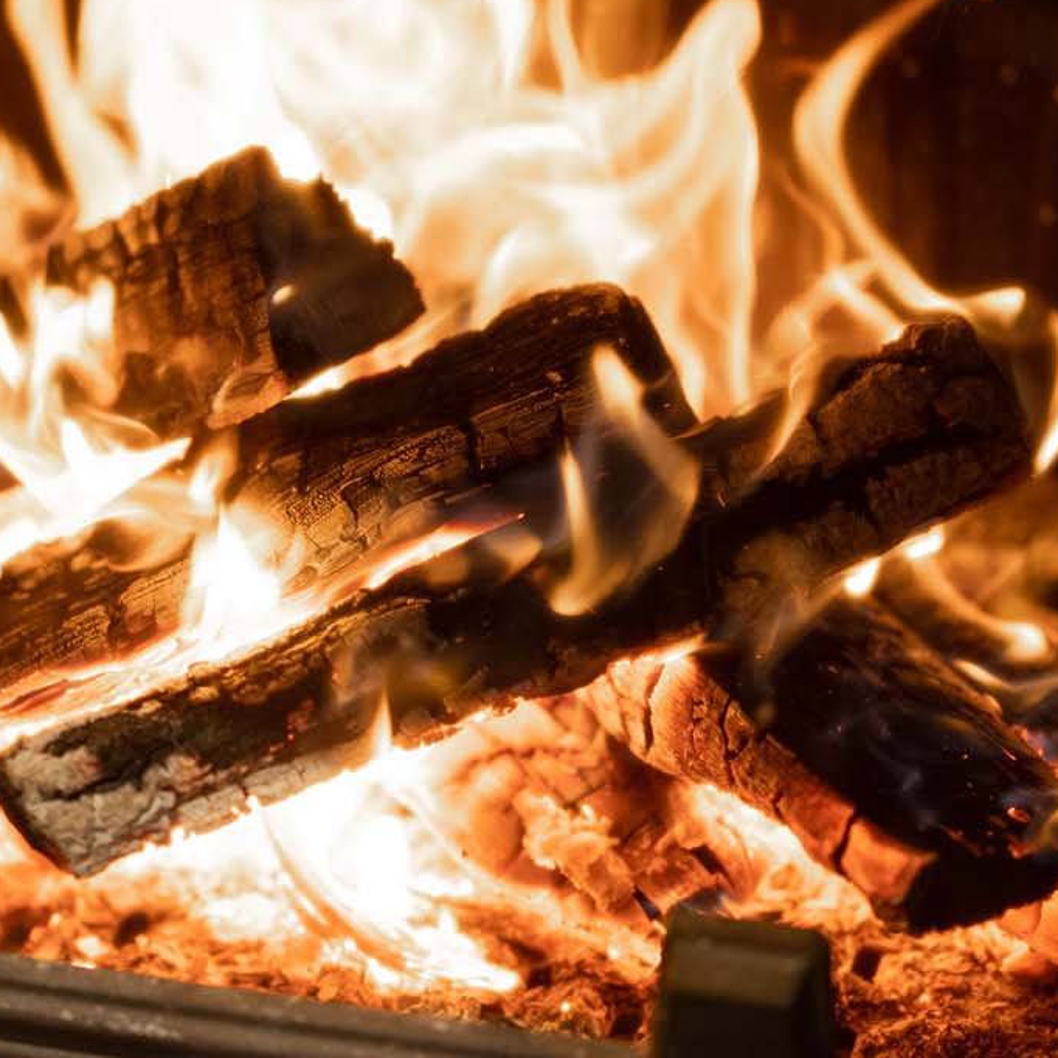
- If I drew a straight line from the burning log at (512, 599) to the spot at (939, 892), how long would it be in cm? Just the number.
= 11.5
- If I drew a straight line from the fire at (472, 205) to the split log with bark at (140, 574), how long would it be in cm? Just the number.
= 14.8
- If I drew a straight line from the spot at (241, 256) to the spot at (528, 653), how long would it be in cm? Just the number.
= 12.5
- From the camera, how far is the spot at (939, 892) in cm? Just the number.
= 80.1
